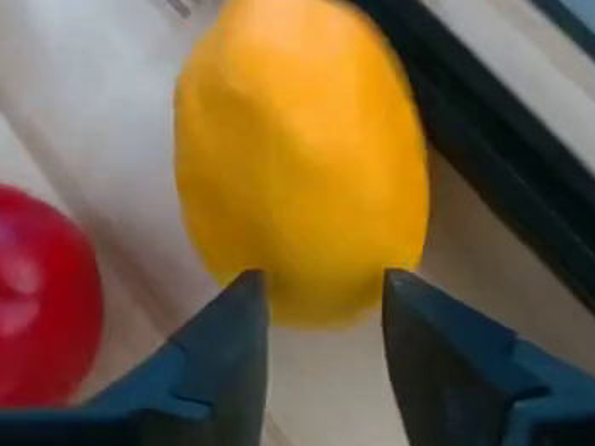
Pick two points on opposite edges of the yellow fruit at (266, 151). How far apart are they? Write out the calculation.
Actual size ~ 5.4 cm
Opposite edges: (175, 154), (424, 148)
Size in the image = sqrt((424 - 175)**2 + (154 - 148)**2) = 249 px
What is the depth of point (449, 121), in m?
0.14
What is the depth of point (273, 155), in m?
0.10
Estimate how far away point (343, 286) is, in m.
0.11
